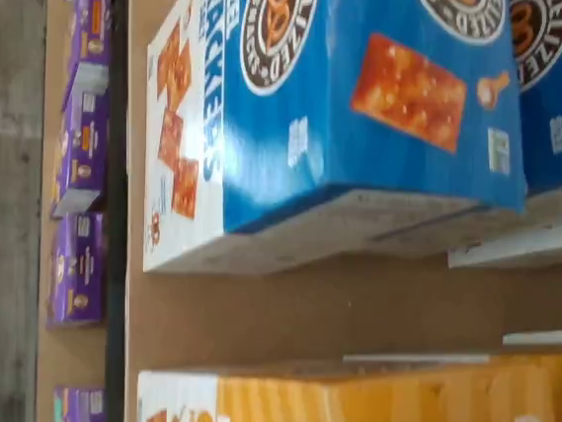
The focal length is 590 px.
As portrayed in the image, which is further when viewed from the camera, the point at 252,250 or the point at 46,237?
the point at 46,237

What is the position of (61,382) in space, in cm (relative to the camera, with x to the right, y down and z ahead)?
(-33.4, 26.1, 90.7)

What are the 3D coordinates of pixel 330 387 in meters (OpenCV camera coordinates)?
(0.012, 0.043, 0.143)

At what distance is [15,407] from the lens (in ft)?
3.064

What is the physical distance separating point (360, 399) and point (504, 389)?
0.148ft

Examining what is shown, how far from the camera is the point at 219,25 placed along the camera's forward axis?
25.0 centimetres

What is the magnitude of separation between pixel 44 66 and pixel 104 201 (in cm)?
29.9

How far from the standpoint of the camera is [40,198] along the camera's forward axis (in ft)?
3.259

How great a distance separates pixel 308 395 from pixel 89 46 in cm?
77.8

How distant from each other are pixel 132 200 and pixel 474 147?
0.225 m

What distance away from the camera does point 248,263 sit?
1.004ft

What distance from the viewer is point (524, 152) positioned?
0.246m

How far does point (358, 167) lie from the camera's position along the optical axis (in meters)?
0.157

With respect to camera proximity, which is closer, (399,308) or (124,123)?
(124,123)

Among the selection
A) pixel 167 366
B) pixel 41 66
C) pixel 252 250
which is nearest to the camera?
pixel 252 250

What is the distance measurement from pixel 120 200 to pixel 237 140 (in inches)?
7.00

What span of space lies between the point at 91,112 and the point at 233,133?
25.17 inches

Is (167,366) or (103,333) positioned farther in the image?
(103,333)

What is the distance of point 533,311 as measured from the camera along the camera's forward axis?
461mm

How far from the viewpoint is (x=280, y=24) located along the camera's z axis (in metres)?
0.201

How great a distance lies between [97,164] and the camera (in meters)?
0.796

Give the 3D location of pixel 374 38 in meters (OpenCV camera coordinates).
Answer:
(0.026, -0.048, 0.169)

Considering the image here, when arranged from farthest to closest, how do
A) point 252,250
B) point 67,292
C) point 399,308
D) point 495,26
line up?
point 67,292, point 399,308, point 252,250, point 495,26
